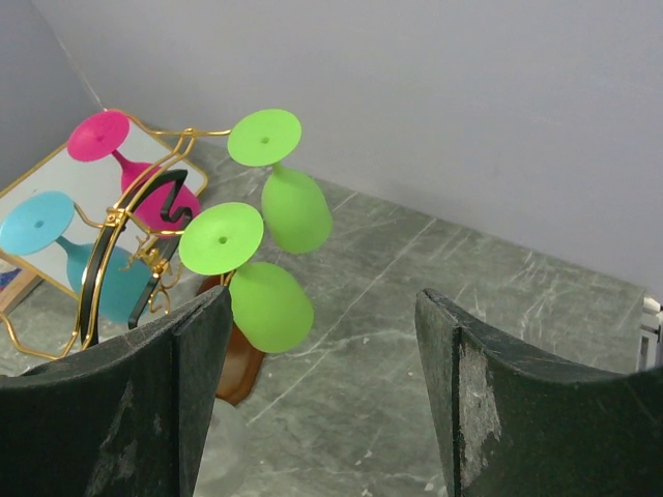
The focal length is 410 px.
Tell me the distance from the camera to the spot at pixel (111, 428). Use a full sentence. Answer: In camera coordinates, the spot at pixel (111, 428) has a depth of 7.3cm.
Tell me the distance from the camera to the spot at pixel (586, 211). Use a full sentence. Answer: In camera coordinates, the spot at pixel (586, 211) has a depth of 54.8cm.
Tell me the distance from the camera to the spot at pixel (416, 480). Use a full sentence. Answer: In camera coordinates, the spot at pixel (416, 480) has a depth of 47.4cm.
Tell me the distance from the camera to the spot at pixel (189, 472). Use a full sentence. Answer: In camera coordinates, the spot at pixel (189, 472) has a depth of 11.0cm.
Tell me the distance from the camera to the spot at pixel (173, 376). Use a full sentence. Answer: In camera coordinates, the spot at pixel (173, 376) has a depth of 10.0cm.
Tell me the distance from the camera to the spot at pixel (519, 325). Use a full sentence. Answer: In camera coordinates, the spot at pixel (519, 325) has a depth of 57.8cm.
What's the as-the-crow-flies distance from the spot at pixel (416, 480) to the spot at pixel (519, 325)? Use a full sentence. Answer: A string stretched from the spot at pixel (416, 480) to the spot at pixel (519, 325) would measure 25.4cm.
